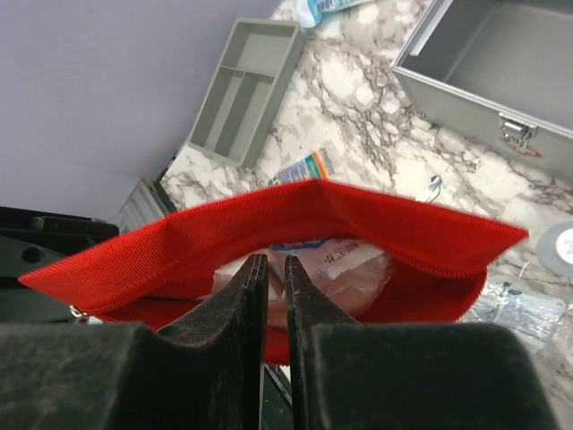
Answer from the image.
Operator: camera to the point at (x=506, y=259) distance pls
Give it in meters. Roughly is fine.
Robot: around 0.36m
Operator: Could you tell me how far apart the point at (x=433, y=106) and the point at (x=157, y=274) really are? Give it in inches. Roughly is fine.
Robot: around 13in
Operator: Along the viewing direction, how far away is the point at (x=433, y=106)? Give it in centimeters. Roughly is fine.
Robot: around 36cm
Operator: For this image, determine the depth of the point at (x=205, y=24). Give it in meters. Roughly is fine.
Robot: around 0.59m
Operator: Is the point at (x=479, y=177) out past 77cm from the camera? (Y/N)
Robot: N
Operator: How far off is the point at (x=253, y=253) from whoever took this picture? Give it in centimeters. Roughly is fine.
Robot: around 16cm
